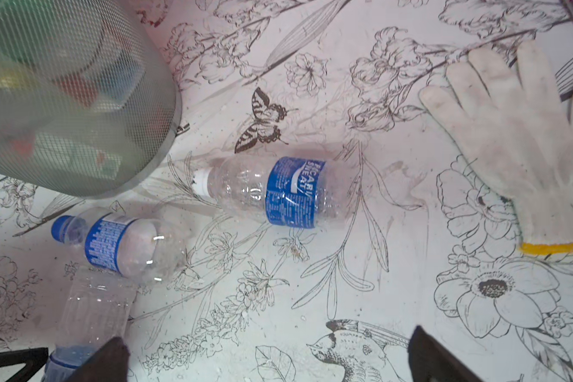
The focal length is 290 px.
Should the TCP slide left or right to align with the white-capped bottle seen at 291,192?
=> Right.
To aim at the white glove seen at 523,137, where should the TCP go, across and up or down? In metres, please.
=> Right by 0.254 m / up by 0.002 m.
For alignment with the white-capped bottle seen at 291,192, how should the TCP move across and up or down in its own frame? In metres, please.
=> Right by 0.019 m / down by 0.031 m.
